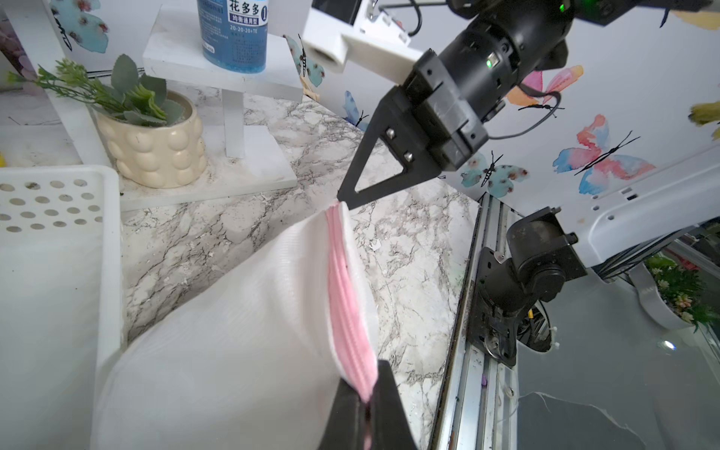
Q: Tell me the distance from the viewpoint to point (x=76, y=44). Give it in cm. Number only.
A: 42.5
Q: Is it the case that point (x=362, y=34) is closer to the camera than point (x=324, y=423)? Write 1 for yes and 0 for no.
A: 0
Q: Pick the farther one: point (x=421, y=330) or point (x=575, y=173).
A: point (x=575, y=173)
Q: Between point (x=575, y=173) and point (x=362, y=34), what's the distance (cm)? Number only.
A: 59.0
